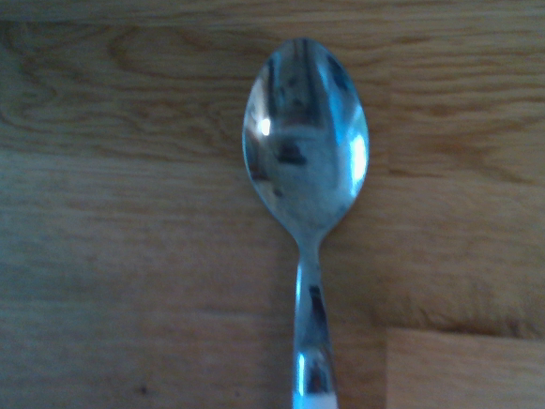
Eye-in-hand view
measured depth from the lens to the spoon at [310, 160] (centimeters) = 18
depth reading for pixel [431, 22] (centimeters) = 20
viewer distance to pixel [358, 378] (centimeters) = 19
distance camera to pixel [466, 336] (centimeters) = 19
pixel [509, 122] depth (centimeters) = 20
